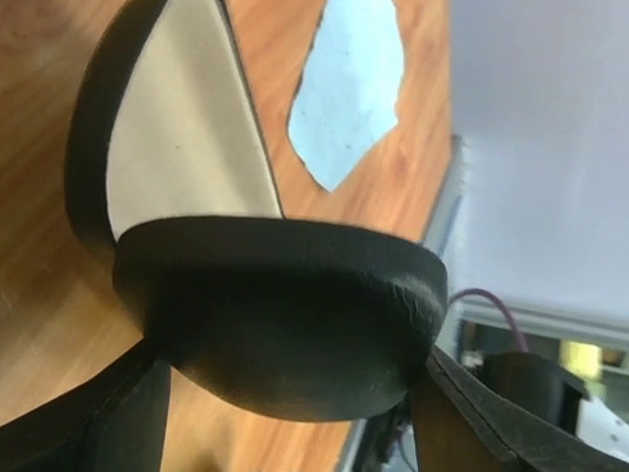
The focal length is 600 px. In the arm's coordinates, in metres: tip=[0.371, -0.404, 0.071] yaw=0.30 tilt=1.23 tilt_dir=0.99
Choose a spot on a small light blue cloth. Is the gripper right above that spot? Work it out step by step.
Small light blue cloth: at (353, 71)
Where the gripper would land: (110, 308)
Error right in the image ≈ 0.195 m
Error up in the image ≈ 0.082 m
Image right, in the arm's axes = (cos(yaw), sin(yaw)) = (cos(0.30), sin(0.30)) = (0.955, 0.296)
Image up, in the arm's axes = (-sin(yaw), cos(yaw)) = (-0.296, 0.955)
Move = error right × image right + error up × image up = 0.195 × (0.955, 0.296) + 0.082 × (-0.296, 0.955) = (0.162, 0.136) m
Goal = tip + move = (0.371, -0.404) + (0.162, 0.136) = (0.533, -0.268) m
Distance to move = √(0.162² + 0.136²) = 0.212 m
Lined up (within 0.02 m)? 0.212 ≥ 0.02, so no
